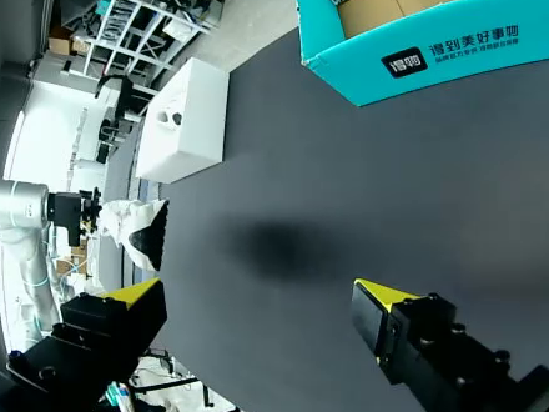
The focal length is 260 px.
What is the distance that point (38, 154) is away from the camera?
118.90 inches

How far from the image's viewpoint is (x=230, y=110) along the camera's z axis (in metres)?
0.717

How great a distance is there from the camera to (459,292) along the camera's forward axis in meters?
0.279

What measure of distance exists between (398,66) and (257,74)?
443 mm

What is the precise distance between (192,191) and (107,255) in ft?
5.097

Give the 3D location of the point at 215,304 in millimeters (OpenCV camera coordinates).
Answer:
(-156, 267, 661)

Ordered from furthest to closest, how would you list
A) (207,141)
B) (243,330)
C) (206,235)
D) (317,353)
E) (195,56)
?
(195,56), (206,235), (207,141), (243,330), (317,353)

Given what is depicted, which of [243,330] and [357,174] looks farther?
[243,330]

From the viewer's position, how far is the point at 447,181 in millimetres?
312

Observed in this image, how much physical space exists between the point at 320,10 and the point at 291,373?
70.8 centimetres

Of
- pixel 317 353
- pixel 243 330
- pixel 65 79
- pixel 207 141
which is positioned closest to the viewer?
pixel 317 353

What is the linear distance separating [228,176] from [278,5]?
217.2cm

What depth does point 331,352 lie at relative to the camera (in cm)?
40.6

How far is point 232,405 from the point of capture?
1.696 m

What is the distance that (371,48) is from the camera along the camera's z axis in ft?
0.885

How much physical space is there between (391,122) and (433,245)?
202mm

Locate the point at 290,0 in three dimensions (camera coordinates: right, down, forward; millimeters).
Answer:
(171, -1834, 1825)

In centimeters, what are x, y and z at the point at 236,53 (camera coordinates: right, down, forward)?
(-36.7, -152.8, 228.5)

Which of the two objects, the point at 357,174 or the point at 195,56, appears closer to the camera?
the point at 357,174

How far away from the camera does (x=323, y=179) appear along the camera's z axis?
0.468m

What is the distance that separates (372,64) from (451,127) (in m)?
0.149

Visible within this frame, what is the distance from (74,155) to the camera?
9.952ft
